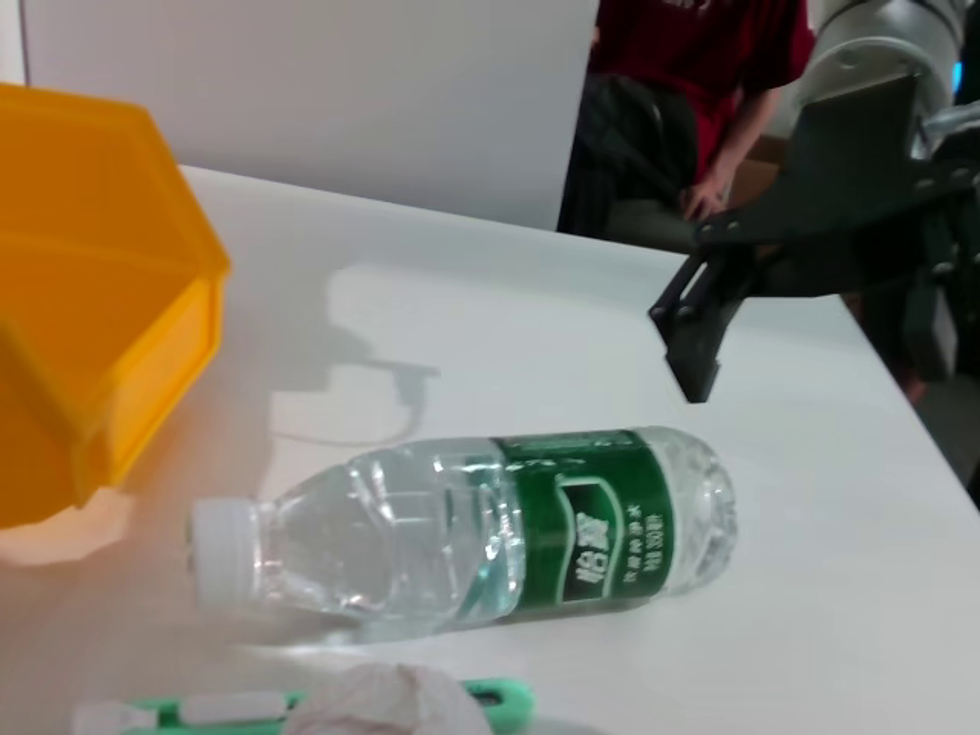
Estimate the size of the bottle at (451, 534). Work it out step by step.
Physical span ≈ 17.3 cm
Edge pixels: (194, 569), (734, 496)
Span in the image = √((734 - 194)² + (569 - 496)²) = 545 px
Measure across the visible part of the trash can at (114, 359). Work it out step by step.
Physical span ≈ 16.4 cm
Edge pixels: (114, 101), (114, 542)
Span in the image = 542 - 101 = 441 px
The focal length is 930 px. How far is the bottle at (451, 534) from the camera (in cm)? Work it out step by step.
Depth = focal length · physical span / span in the image = 930 · 17.3 / 545 = 29.5 cm
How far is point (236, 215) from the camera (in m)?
0.61
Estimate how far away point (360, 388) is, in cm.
43.9
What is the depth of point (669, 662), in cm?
31.2
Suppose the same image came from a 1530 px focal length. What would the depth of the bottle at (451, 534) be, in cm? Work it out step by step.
Depth = focal length · physical span / span in the image = 1530 · 17.3 / 545 = 48.6 cm
